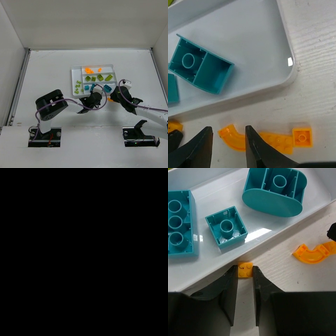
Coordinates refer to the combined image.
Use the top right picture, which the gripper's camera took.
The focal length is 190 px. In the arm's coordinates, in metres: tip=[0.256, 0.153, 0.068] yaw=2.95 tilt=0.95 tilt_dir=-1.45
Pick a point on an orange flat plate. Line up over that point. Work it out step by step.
Orange flat plate: at (278, 140)
Going straight down, the gripper lands at: (248, 124)
Error right in the image: about 0.030 m
Error up in the image: about -0.014 m
Image right, in the arm's axes = (cos(yaw), sin(yaw)) = (cos(2.95), sin(2.95)) = (-0.982, 0.190)
Image up, in the arm's axes = (-sin(yaw), cos(yaw)) = (-0.190, -0.982)
Move = error right * image right + error up * image up = 0.030 * (-0.982, 0.190) + (-0.014) * (-0.190, -0.982) = (-0.027, 0.019) m
Target = tip + move = (0.256, 0.153) + (-0.027, 0.019) = (0.229, 0.172) m
Distance to move = sqrt((-0.027)^2 + 0.019^2) = 0.033 m
Lined up before the move (within 0.02 m)? 0.033 >= 0.02, so no
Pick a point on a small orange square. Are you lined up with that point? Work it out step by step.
Small orange square: at (301, 136)
Going straight down, the gripper lands at: (248, 124)
Error right in the image: about 0.051 m
Error up in the image: about -0.009 m
Image right, in the arm's axes = (cos(yaw), sin(yaw)) = (cos(2.95), sin(2.95)) = (-0.982, 0.190)
Image up, in the arm's axes = (-sin(yaw), cos(yaw)) = (-0.190, -0.982)
Move = error right * image right + error up * image up = 0.051 * (-0.982, 0.190) + (-0.009) * (-0.190, -0.982) = (-0.048, 0.019) m
Target = tip + move = (0.256, 0.153) + (-0.048, 0.019) = (0.208, 0.172) m
Distance to move = sqrt((-0.048)^2 + 0.019^2) = 0.052 m
Lined up (within 0.02 m)? 0.052 >= 0.02, so no
